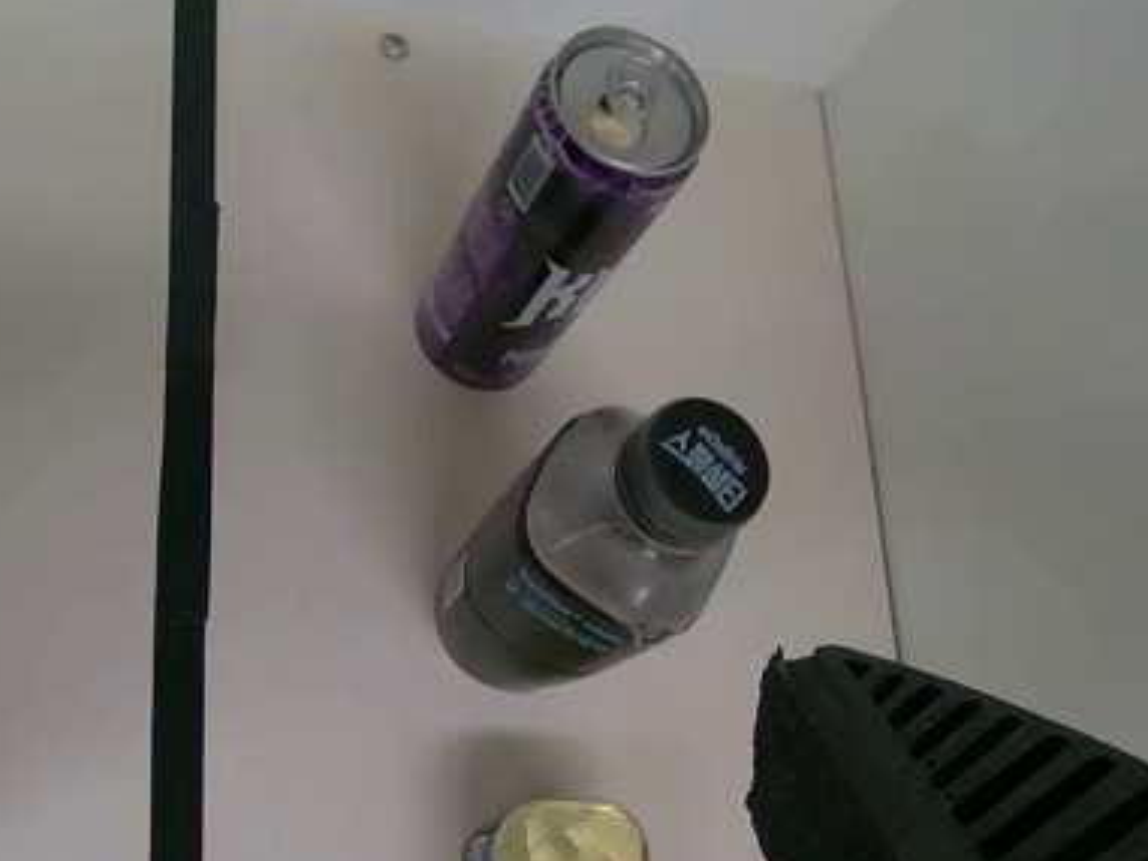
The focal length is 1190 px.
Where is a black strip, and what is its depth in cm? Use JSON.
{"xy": [182, 558], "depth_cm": 44.4}
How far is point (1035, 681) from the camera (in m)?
0.455
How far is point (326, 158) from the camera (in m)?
0.509
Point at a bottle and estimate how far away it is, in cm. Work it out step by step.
Pixel: (598, 558)
Opposite edges: (522, 473), (692, 622)
Size in pixels = sqrt((692 - 522)**2 + (622 - 473)**2) = 226 px
Real size ~ 6.9 cm
Distance from the camera = focal length * real size / size in pixels = 1190 * 6.9 / 226 = 36.3 cm
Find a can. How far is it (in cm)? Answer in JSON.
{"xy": [604, 142], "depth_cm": 36.4}
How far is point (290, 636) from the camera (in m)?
0.448
